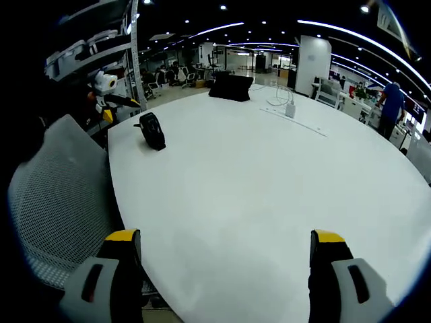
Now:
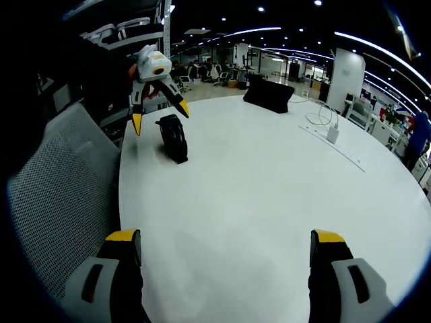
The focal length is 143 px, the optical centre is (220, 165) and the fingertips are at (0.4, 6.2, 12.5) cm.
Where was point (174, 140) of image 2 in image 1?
[153, 132]
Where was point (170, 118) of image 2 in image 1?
[147, 115]
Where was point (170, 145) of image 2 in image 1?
[150, 136]
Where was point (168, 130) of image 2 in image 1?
[147, 124]
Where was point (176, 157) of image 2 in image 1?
[156, 146]
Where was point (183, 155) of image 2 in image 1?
[161, 143]
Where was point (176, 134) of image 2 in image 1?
[154, 127]
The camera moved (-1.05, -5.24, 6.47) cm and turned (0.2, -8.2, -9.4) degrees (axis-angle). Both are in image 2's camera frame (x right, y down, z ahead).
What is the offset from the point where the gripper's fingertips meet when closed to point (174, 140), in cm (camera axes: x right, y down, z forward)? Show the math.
Same point in image 1: (153, 132)
Lens distortion: too large to triangulate
Estimated depth ≈ 27.5 cm
Right of the camera ≈ -9.3 cm
Down from the camera ≈ -5.1 cm
Offset = (right, down, depth) - fingertips = (-9.3, -5.1, 27.5) - (0.4, 6.2, 12.5) = (-9.7, -11.3, 15.0) cm
Between the fingers? no
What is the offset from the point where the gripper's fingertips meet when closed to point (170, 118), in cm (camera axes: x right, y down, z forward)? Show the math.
Same point in image 1: (147, 115)
Lens distortion: too large to triangulate
Estimated depth ≈ 27.6 cm
Right of the camera ≈ -10.7 cm
Down from the camera ≈ -10.0 cm
Offset = (right, down, depth) - fingertips = (-10.7, -10.0, 27.6) - (0.4, 6.2, 12.5) = (-11.1, -16.2, 15.1) cm
Between the fingers? no
